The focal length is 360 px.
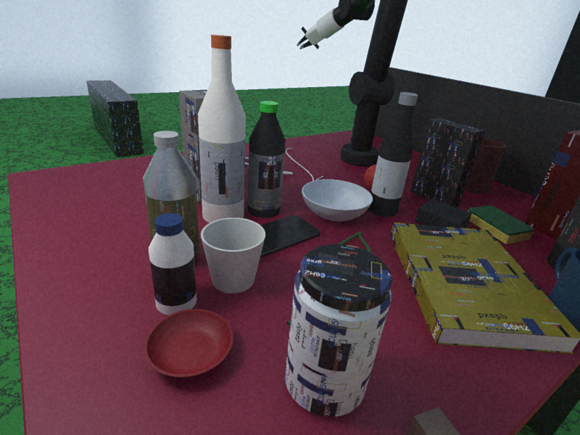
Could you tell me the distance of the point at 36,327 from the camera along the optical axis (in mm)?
413

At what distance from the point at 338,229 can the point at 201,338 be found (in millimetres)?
335

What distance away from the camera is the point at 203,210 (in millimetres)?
649

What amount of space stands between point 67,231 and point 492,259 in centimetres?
67.8

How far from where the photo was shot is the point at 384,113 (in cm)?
120.9

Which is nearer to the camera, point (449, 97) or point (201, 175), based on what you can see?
point (201, 175)

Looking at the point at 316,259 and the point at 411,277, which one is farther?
the point at 411,277

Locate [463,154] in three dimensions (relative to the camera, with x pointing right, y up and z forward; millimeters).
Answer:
(345, 126, 716)

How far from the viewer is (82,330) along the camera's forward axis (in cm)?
41.5

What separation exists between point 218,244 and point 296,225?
0.18 meters

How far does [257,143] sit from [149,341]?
35.5 cm

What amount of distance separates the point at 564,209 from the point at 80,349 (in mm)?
802

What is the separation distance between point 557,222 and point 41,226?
3.014ft

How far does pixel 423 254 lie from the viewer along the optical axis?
0.56 m

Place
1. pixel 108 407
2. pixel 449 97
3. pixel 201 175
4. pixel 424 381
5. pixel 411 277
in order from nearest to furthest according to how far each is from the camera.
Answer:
pixel 108 407
pixel 424 381
pixel 411 277
pixel 201 175
pixel 449 97

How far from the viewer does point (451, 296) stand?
0.48m

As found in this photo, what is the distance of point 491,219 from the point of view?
692 mm

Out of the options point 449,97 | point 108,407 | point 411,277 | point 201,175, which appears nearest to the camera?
point 108,407

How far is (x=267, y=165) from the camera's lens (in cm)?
62.7

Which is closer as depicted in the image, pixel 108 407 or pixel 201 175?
pixel 108 407

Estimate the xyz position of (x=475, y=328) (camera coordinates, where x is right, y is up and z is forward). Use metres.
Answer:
(0.220, -0.131, 0.429)

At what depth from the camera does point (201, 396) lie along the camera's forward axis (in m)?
0.35

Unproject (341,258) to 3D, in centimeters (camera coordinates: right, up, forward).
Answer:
(4.6, -3.6, 32.1)
